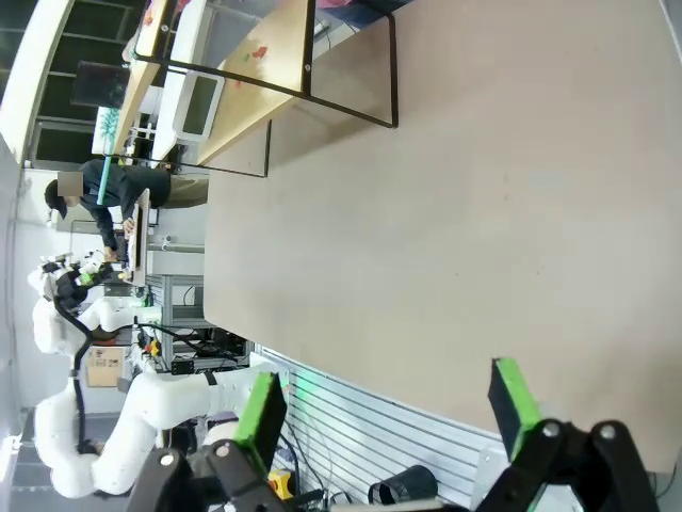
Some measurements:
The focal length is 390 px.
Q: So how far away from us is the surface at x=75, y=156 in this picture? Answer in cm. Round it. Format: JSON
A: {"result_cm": 459}
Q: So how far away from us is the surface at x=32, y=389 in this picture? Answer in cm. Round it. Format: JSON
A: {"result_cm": 428}
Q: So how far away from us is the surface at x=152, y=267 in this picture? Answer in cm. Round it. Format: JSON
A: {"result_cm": 306}
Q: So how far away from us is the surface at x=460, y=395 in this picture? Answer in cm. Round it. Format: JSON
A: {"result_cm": 41}
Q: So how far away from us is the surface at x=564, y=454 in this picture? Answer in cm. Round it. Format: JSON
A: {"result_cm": 8}
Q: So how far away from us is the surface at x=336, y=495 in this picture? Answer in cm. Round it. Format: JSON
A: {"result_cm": 79}
